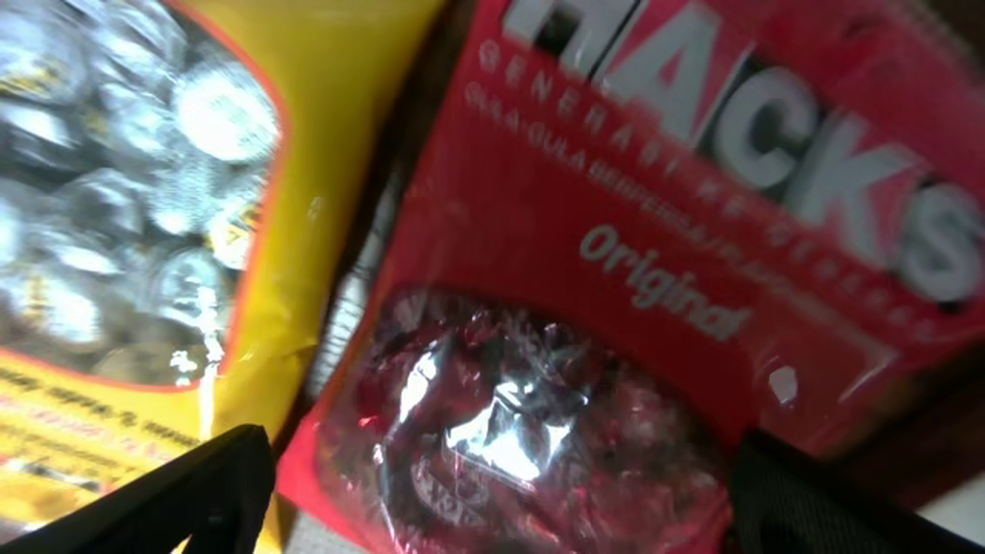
[request] Which way is the red snack packet from the fingertips, left or right, and how far in cm? No need to be exact.
[reply] right by 3 centimetres
